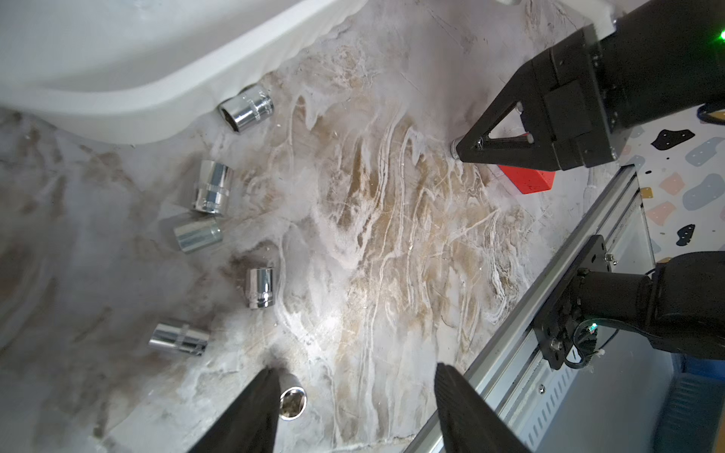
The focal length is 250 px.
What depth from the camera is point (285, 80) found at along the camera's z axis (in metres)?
0.167

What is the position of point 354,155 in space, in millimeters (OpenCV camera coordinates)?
(-3, -56, 190)

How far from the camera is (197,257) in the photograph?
0.141 meters

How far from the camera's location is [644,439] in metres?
0.464

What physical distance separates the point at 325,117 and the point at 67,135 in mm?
132

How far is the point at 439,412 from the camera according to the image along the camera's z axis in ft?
0.300

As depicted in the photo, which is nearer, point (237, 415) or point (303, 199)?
point (237, 415)

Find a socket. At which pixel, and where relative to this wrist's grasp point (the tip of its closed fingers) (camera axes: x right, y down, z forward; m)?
(292,397), offset (-0.036, 0.031, 0.041)

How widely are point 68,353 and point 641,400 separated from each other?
2.521 ft

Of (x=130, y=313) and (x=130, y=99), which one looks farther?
(x=130, y=313)

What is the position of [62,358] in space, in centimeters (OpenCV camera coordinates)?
(-13.4, 5.2, 11.5)

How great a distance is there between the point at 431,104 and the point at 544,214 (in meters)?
0.207

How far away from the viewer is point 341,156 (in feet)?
0.607

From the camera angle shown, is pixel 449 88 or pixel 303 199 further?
pixel 449 88

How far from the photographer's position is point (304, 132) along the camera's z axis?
0.172m

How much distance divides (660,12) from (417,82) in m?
0.139

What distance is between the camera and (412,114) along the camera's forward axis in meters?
0.218

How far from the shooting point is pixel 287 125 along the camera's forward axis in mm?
167
